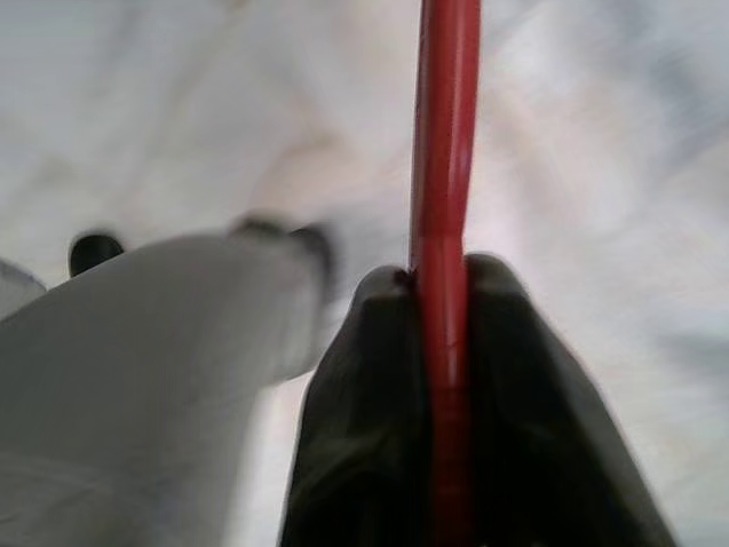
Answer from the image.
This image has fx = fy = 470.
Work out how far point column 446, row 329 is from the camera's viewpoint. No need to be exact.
68 mm.
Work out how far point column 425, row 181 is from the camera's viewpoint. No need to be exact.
72 mm.
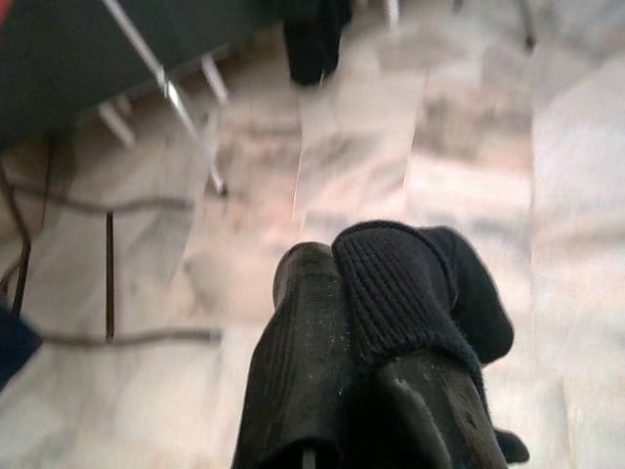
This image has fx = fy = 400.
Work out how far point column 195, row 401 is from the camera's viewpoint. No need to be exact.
842 mm.
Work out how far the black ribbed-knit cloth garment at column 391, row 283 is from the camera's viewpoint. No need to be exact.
69 mm.
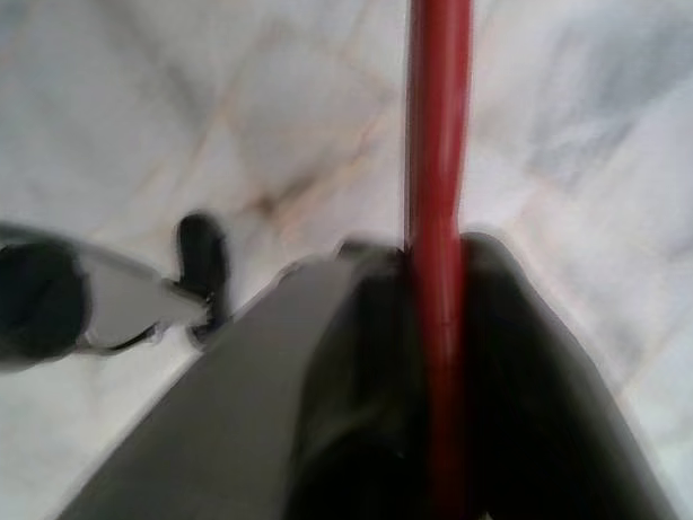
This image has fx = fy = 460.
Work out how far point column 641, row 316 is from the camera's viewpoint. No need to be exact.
643 mm.
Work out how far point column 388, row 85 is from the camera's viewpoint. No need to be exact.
598 mm.
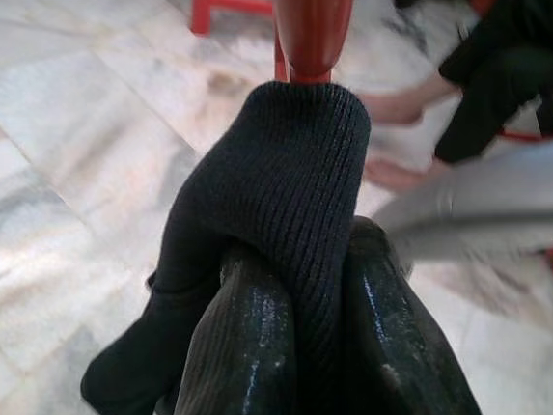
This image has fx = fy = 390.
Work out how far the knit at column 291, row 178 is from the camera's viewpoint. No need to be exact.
75 mm.
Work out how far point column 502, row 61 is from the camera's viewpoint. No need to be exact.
846 mm.
